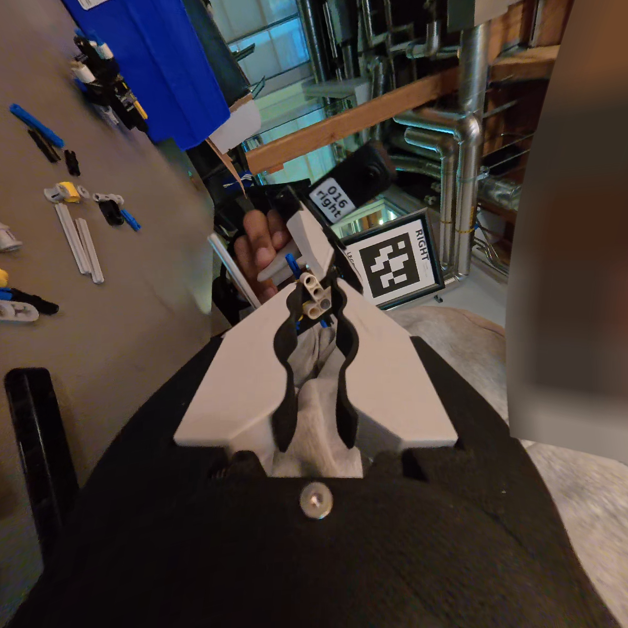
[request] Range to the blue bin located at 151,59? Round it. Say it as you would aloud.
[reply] Twelve inches
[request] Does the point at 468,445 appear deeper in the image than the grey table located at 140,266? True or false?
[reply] False
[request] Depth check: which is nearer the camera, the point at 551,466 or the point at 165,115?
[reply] The point at 551,466
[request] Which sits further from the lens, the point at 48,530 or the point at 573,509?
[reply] The point at 573,509
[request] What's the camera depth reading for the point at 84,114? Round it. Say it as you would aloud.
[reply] Nine inches
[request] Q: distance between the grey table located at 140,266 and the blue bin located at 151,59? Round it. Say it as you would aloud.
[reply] Ten inches
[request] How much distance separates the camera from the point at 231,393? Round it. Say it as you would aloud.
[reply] Three inches
